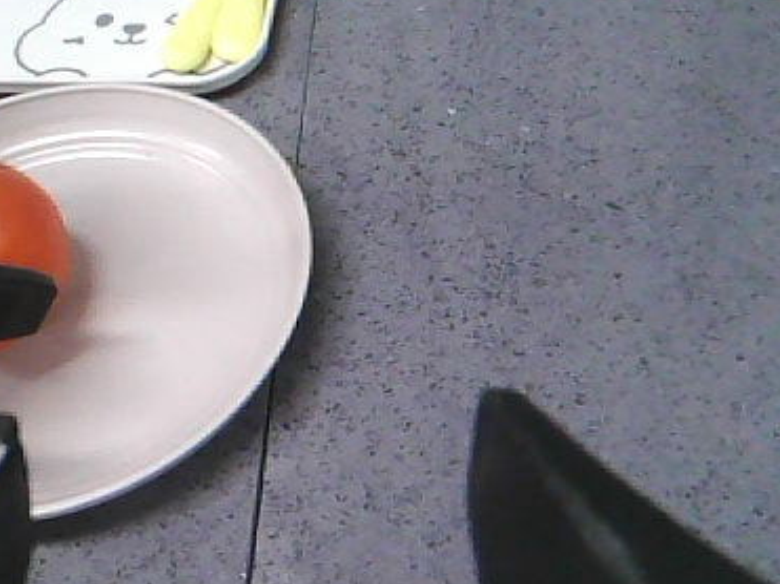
Hooking the plate at [173, 316] and towing it leftward across the picture would take it which way, away from the centre or toward the centre?
away from the centre

Which side edge of the image is the plate at [173, 316] not close to, right or left?
right

